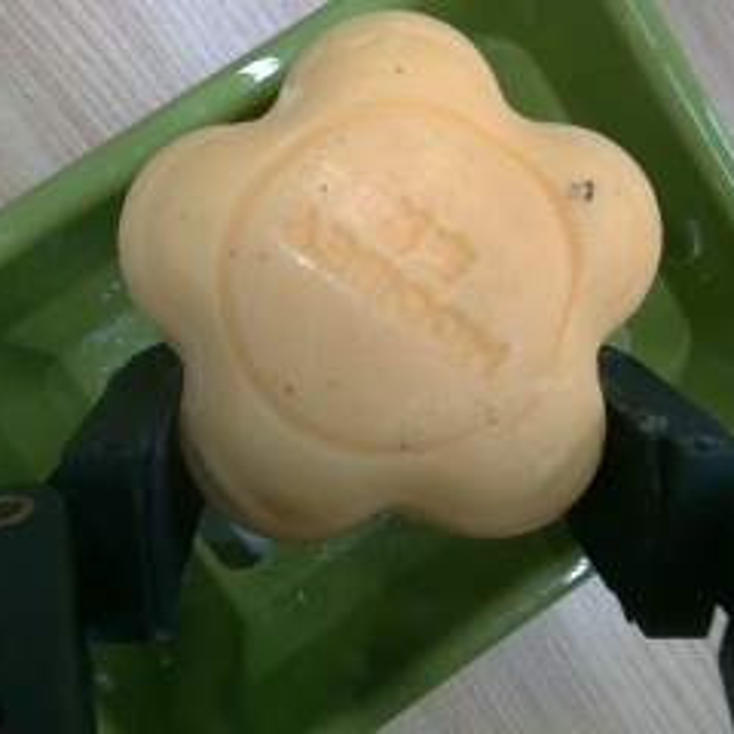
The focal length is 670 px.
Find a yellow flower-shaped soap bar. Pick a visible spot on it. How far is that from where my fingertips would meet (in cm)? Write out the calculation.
Where the fingertips would meet: pixel (390, 405), depth ~ 11.2 cm
Yellow flower-shaped soap bar: pixel (389, 240), depth ~ 6.2 cm
Ahead = object depth - fingertip depth = 6.2 - 11.2 = -5.0 cm
Right of the fingertips ~ -0.4 cm
Down from the fingertips ~ -1.8 cm
Total distance = sqrt(ahead**2 + right**2 + down**2) = sqrt((-5.0)**2 + (-0.4)**2 + (-1.8)**2) = 5.3 cm
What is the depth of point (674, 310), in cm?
11.4
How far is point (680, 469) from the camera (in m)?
0.068
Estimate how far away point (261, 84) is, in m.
0.088
